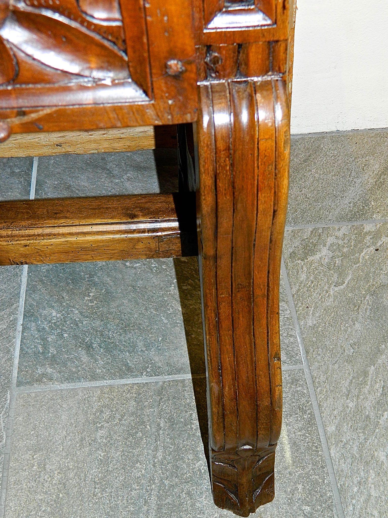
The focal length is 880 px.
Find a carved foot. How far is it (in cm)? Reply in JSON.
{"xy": [243, 479], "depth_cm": 102.0}
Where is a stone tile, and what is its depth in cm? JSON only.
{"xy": [119, 321], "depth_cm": 126.8}
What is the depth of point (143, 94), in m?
0.769
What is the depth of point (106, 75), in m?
0.764
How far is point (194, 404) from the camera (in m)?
1.170
